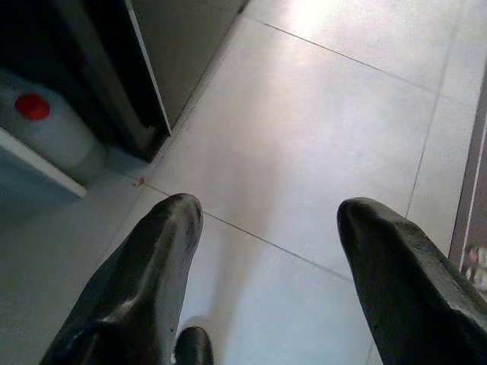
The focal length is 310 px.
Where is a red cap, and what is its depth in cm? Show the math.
Location: (31, 106)
Opposite edges: (23, 116), (41, 98)
Size in the image = √((41 − 23)² + (116 − 98)²) = 25 px
Physical size ≈ 3.9 cm
Depth = focal length × physical size / size in the image = 310 × 3.9 / 25 = 48.4 cm
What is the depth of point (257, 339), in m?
0.641
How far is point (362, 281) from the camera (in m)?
0.086
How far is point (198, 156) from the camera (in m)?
0.782
